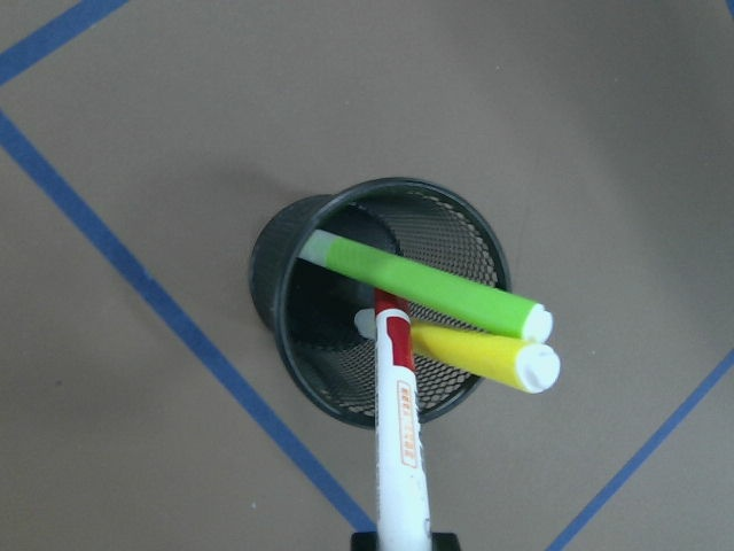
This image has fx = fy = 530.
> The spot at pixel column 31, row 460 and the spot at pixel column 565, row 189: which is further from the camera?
spot at pixel column 565, row 189
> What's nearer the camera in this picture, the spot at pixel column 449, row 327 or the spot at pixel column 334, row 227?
spot at pixel column 449, row 327
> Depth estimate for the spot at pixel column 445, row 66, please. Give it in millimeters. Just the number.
285
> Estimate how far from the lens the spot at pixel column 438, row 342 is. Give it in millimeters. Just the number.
196
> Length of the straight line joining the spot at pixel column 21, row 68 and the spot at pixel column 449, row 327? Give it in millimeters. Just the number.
208
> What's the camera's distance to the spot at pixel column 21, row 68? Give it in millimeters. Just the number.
223
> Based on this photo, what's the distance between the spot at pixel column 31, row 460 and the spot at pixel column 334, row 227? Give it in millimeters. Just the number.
177
